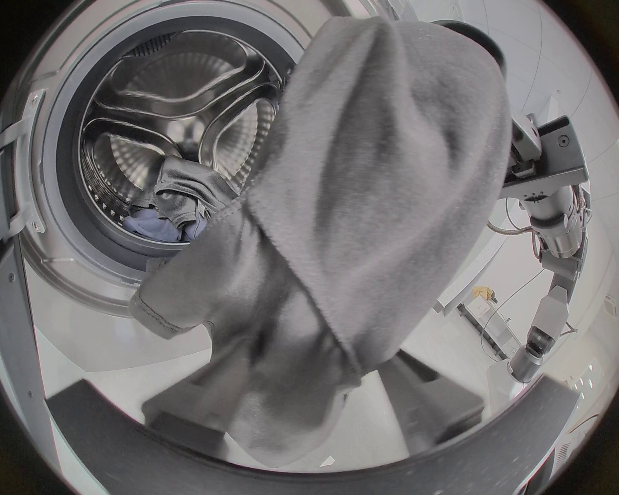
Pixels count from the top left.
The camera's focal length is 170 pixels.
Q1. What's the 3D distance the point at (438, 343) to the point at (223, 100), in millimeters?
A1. About 1719 mm apart.

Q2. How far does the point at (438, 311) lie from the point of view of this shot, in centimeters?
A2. Roughly 135.6 cm from the viewpoint.

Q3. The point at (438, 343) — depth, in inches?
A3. The point at (438, 343) sits about 37.5 in away.

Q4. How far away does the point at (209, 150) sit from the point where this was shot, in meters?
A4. Roughly 0.328 m from the viewpoint.

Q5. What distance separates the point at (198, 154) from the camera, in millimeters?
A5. Roughly 315 mm.

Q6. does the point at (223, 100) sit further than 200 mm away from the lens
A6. yes

